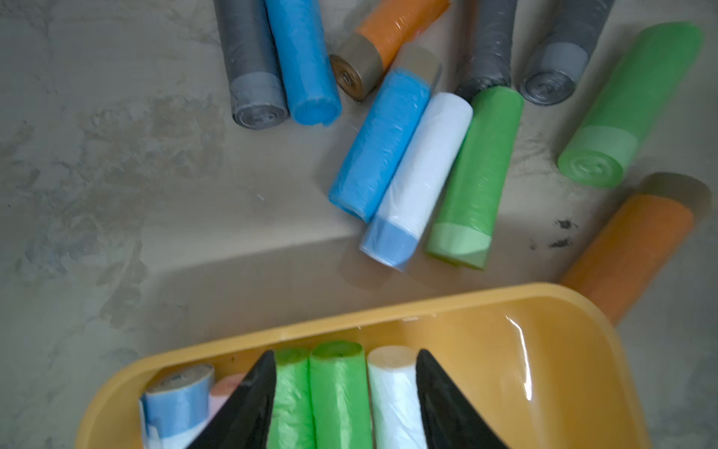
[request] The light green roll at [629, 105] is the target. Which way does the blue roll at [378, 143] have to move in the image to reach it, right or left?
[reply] right
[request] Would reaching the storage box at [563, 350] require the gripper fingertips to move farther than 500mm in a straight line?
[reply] no
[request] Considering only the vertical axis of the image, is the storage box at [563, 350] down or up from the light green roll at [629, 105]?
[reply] down
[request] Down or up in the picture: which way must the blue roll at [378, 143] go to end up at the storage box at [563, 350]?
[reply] down
